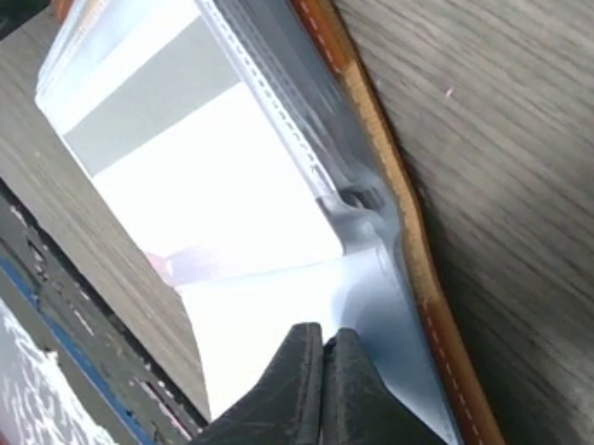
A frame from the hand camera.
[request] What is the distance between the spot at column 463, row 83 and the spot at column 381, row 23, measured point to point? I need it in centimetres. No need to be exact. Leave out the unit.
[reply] 2
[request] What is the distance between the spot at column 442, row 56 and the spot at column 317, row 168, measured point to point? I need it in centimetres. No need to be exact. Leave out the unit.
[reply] 3
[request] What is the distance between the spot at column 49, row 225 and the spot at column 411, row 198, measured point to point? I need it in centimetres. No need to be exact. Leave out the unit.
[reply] 22
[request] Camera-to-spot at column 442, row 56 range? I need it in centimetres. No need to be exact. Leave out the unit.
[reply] 12
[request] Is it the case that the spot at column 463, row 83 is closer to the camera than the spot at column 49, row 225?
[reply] yes
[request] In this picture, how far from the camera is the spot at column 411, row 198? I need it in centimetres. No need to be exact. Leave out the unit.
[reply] 13
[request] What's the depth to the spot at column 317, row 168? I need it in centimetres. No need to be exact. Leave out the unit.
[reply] 13
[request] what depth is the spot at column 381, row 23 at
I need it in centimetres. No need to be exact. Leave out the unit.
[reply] 12
